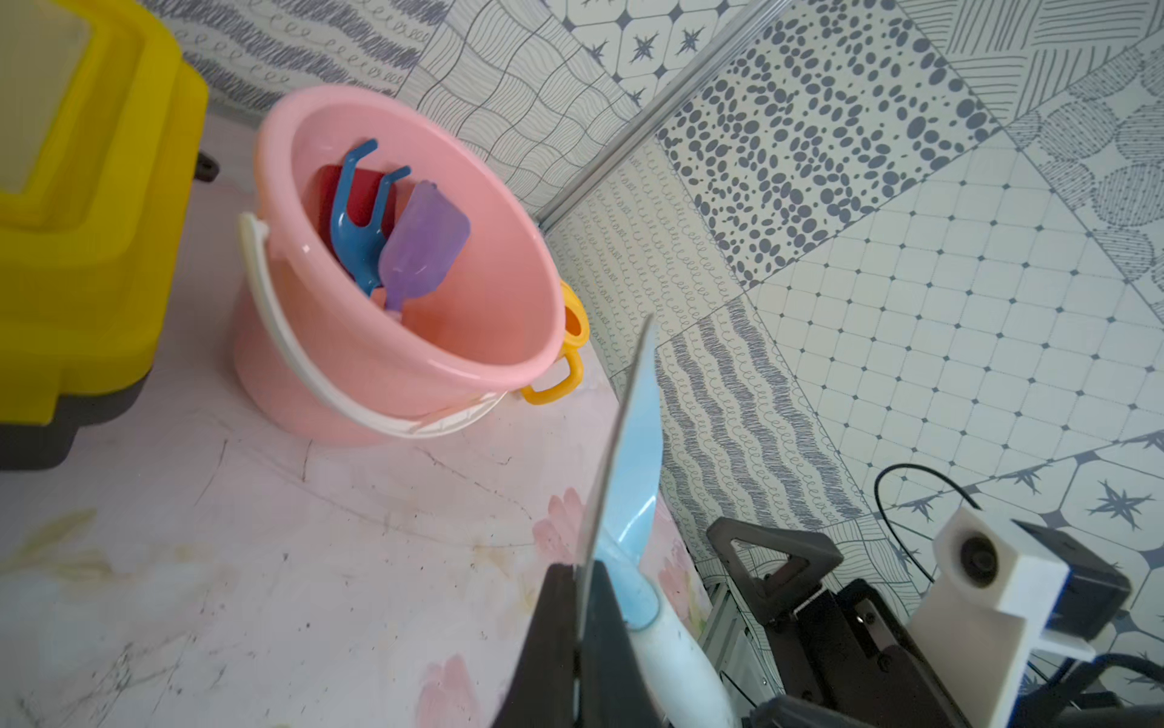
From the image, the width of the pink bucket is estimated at 8.4 in.
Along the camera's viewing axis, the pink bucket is 8.8 in out.
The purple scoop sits 13.4 in from the camera.
